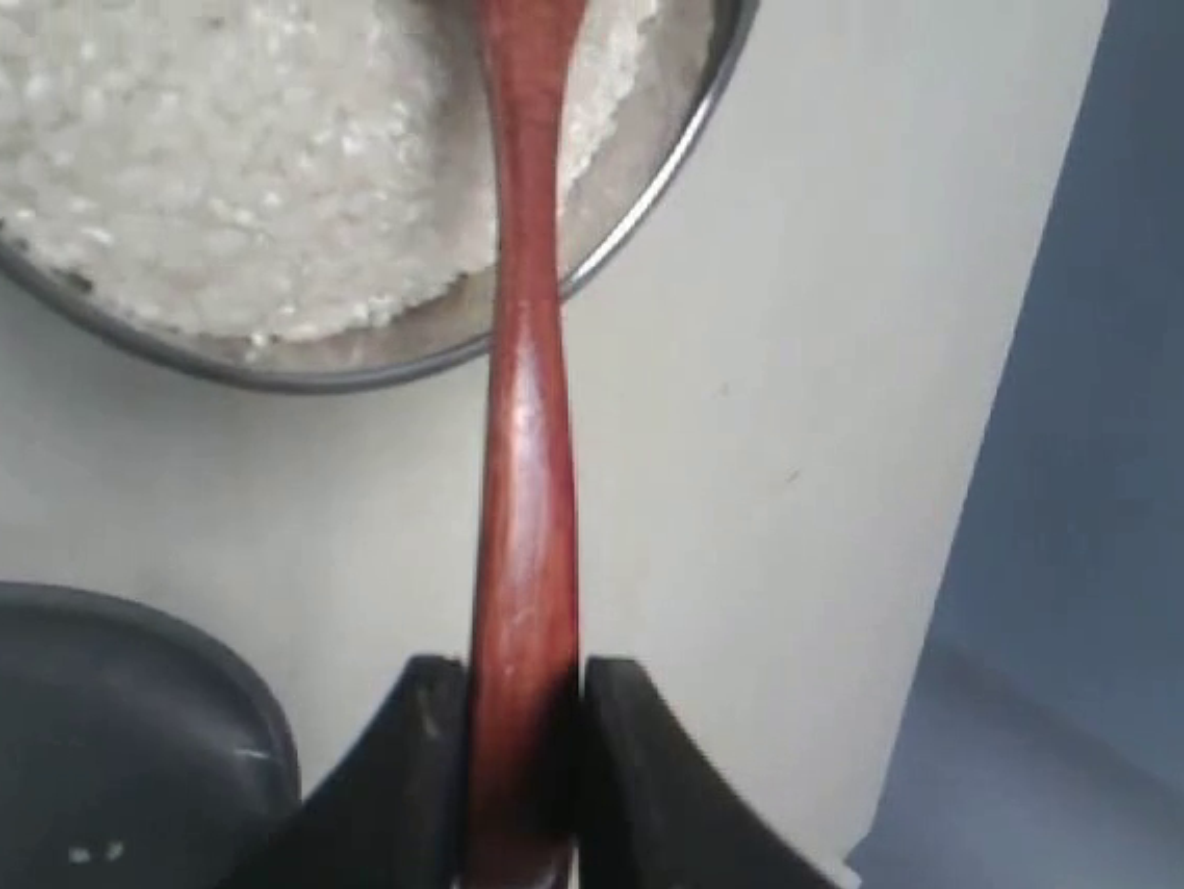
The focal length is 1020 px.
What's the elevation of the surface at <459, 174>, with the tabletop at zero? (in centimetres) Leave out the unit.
5.5
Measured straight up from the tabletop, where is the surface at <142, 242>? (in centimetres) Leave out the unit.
6.1
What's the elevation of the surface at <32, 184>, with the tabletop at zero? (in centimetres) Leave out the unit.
6.1
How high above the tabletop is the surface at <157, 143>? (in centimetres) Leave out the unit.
6.1
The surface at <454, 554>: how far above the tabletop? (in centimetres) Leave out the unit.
0.0
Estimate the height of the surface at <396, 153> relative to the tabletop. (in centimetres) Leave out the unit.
5.7
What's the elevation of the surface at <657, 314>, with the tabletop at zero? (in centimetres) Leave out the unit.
0.0
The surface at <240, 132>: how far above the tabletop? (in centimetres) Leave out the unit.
5.9
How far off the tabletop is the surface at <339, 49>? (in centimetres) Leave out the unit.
5.4
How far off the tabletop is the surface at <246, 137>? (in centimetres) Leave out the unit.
5.9
